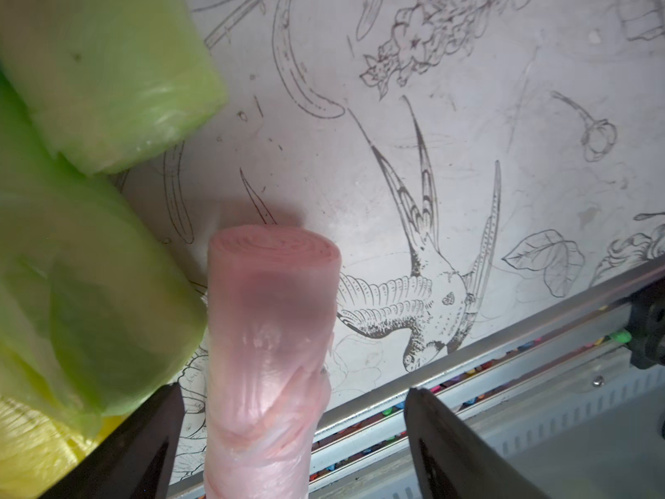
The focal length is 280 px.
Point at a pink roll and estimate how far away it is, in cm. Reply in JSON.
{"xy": [274, 267], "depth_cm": 9.5}
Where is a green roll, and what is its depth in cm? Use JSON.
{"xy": [111, 71], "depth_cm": 6.7}
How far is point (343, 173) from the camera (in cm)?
13.2
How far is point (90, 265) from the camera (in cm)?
8.5
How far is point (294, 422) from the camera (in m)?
0.115
